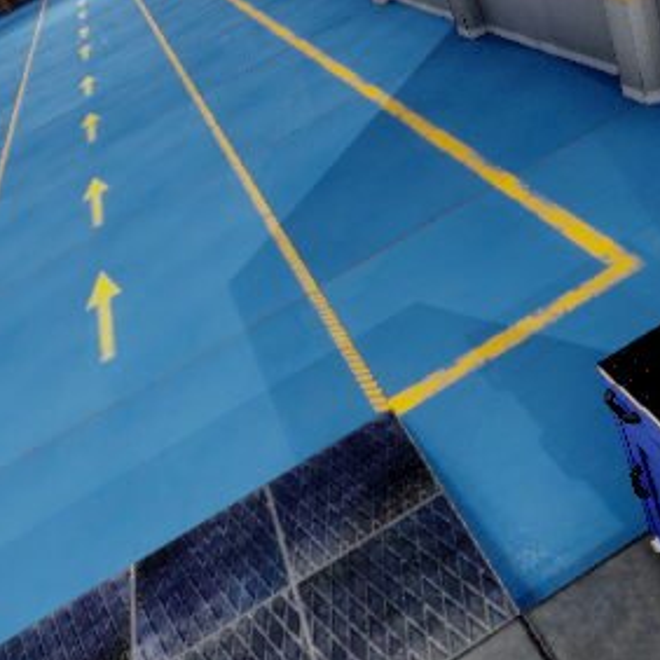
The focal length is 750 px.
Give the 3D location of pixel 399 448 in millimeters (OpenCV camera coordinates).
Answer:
(472, 762, 4797)

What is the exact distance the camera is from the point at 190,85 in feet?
47.6

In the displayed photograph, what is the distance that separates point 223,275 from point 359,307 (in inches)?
82.1

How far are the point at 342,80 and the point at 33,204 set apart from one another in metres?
5.34

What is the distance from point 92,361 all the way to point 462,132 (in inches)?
176

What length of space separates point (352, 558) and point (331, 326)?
96.9 inches

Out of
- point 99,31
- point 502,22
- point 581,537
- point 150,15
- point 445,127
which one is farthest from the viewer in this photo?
point 99,31

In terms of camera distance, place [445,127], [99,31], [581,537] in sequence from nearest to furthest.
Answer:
1. [581,537]
2. [445,127]
3. [99,31]

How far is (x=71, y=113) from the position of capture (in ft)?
55.2

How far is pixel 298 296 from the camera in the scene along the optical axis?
6931mm

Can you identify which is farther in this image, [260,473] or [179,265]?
[179,265]

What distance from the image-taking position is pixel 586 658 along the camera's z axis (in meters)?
3.08

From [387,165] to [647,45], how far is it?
9.69 ft

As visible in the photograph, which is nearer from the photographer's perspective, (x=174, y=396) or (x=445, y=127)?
(x=174, y=396)

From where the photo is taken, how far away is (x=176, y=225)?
9.49 metres

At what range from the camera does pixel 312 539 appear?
452cm

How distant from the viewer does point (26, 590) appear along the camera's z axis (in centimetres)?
552

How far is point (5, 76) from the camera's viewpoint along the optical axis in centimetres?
2469

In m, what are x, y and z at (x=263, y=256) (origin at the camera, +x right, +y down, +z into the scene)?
(-0.62, -0.75, 7.85)

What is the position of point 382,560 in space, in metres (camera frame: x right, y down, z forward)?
(0.31, 1.27, 4.10)

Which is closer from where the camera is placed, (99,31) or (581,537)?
(581,537)

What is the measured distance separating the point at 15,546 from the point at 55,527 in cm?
33

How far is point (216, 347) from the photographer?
6880 mm
